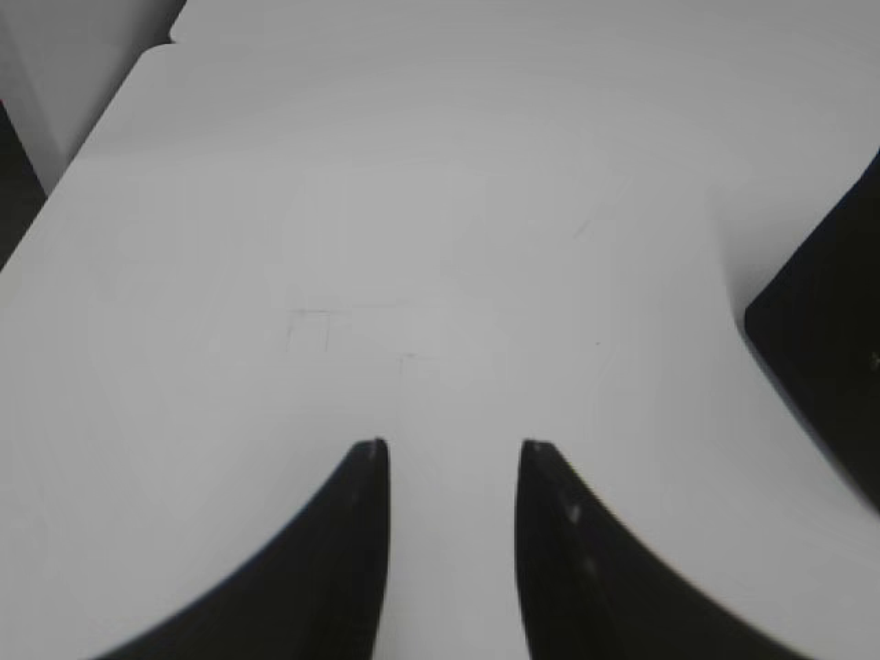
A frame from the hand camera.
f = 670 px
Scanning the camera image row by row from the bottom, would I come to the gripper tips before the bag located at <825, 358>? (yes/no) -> Yes
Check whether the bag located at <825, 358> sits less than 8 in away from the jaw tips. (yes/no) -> No
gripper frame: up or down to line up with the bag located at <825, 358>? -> Down
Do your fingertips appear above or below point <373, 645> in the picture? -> Above
